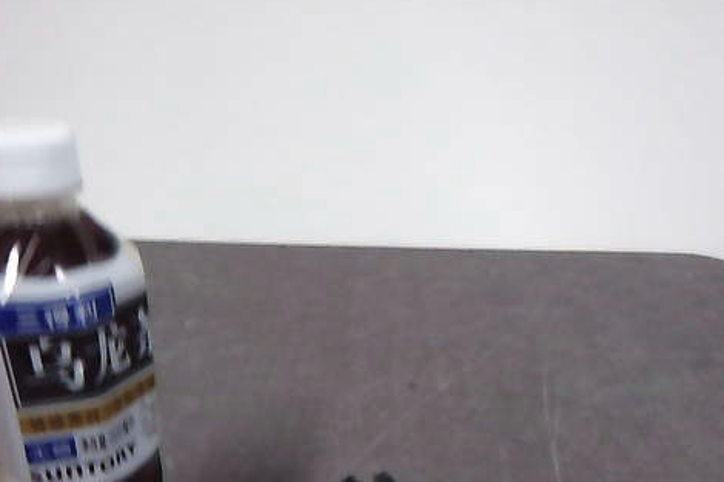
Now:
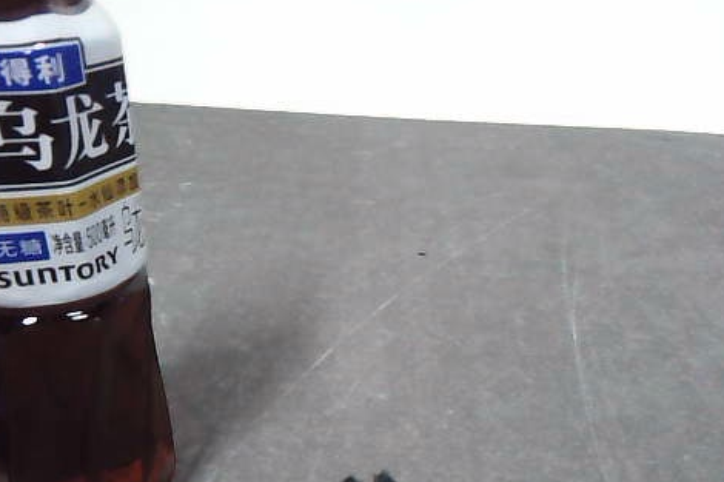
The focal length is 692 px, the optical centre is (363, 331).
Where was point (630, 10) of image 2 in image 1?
[597, 148]
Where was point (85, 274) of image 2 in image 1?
[107, 467]
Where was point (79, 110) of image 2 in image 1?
[107, 335]
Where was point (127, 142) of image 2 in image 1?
[147, 354]
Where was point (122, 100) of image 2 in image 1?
[143, 321]
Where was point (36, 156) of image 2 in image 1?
[70, 376]
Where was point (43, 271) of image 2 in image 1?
[71, 469]
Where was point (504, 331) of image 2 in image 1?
[490, 466]
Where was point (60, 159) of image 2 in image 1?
[91, 377]
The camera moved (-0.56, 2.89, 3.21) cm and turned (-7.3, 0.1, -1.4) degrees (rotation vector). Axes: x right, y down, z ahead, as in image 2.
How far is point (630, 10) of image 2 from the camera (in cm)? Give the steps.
Same point in image 1: (597, 148)
Lens distortion: small
With the camera's turn undone = (597, 148) rotated by (7.3, -0.1, 1.4) degrees = (611, 56)
Disparity in y = 56 - 10 = 46 px
Pixels from centre = 56 - 331 = -275 px
Depth = (focal length × move down - pixels from centre × move ahead) / disparity = (692 × 2.89 - (-275) × 3.21) / 46 = (1999.88 - (-882.75)) / 46 = 2882.63 / 46 = 62.7 cm
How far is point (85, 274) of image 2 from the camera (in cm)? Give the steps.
Same point in image 1: (107, 467)
Lens distortion: small
With the camera's turn undone = (107, 467) rotated by (7.3, -0.1, 1.4) degrees = (108, 371)
Disparity in y = 371 - 274 = 97 px
Pixels from centre = 371 - 331 = 40 px
Depth = (focal length × move down - pixels from centre × move ahead) / disparity = (692 × 2.89 - 40 × 3.21) / 97 = (1999.88 - 128.4) / 97 = 1871.48 / 97 = 19.3 cm
